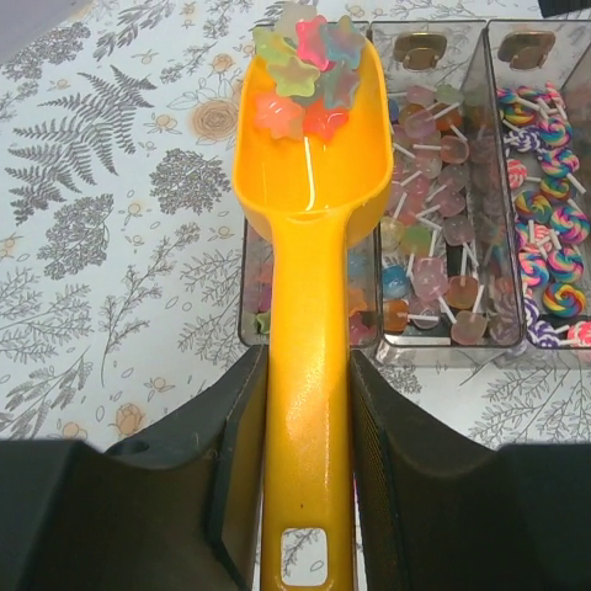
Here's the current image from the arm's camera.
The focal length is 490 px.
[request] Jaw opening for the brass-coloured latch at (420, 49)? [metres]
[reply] 0.036 m.
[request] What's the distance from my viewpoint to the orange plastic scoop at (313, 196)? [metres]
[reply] 0.198 m.
